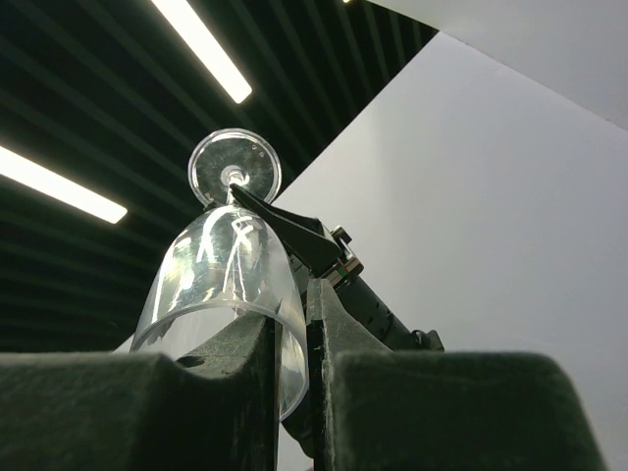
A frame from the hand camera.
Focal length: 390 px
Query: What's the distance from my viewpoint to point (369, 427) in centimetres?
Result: The camera is 3.1 cm from point (369, 427).
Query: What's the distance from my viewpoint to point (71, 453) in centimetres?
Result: The camera is 3.0 cm from point (71, 453).
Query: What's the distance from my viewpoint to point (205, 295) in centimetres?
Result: The camera is 11.2 cm from point (205, 295).
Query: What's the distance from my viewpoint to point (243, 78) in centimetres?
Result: The camera is 180.8 cm from point (243, 78).
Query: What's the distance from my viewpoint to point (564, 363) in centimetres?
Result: The camera is 53.8 cm from point (564, 363).
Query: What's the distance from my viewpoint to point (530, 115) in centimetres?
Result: The camera is 66.2 cm from point (530, 115).
